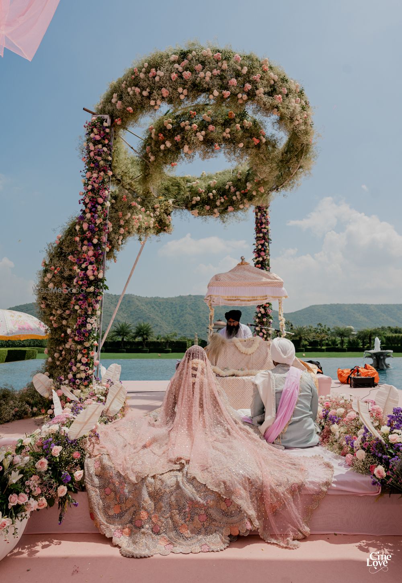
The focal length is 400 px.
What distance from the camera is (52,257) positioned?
6668 millimetres

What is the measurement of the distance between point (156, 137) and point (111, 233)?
174cm

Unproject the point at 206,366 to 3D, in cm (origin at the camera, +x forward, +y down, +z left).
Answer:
(391, 73, -5)

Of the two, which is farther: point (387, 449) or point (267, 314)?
point (267, 314)

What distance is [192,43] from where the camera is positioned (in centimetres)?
624

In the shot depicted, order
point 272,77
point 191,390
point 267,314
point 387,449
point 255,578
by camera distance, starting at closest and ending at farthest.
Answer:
1. point 255,578
2. point 387,449
3. point 191,390
4. point 272,77
5. point 267,314

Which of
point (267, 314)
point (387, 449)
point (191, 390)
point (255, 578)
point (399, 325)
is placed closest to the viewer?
point (255, 578)

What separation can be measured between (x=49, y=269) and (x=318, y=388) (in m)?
5.13

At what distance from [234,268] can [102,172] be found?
3.30 meters

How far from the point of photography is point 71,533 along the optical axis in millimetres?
3119

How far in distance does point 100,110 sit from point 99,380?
449cm

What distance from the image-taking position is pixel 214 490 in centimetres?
295

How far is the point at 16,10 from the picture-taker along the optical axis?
2355mm

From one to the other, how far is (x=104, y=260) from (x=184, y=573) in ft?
15.7

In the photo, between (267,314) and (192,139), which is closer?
(192,139)

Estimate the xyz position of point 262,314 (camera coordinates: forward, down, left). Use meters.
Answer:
(9.68, 0.56, -1.48)

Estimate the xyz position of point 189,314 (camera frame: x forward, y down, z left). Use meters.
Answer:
(62.62, 3.61, 1.71)

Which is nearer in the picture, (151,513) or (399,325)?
(151,513)

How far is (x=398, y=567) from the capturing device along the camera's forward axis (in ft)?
8.70

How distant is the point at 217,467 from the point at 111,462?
83cm

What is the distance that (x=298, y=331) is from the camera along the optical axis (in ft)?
124

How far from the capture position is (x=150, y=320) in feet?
195

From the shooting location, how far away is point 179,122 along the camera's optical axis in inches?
259
